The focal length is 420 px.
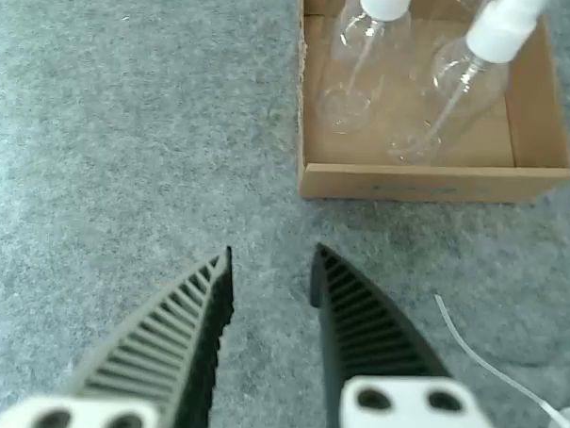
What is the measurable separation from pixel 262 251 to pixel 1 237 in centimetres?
17.0

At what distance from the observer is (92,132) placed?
0.295 metres

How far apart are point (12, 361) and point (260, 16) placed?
291 mm

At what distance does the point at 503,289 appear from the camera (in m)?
0.263

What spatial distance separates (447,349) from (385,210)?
3.63 inches

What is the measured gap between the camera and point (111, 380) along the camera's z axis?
0.082 metres

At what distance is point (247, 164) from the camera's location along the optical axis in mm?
294

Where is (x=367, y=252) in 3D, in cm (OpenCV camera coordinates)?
(5.3, 2.4, 27.0)

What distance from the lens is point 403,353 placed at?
90 millimetres

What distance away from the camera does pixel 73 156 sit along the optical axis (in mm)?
290

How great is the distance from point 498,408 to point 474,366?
0.027 metres

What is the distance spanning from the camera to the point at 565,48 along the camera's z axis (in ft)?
1.113

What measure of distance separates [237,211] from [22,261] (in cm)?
14.0

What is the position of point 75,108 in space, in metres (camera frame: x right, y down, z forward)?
(-0.148, -0.075, 0.301)

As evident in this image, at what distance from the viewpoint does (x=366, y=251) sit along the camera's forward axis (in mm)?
271

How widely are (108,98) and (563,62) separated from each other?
0.348 m

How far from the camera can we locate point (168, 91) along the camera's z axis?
1.020ft

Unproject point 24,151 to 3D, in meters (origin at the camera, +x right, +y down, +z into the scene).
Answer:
(-0.180, -0.043, 0.292)
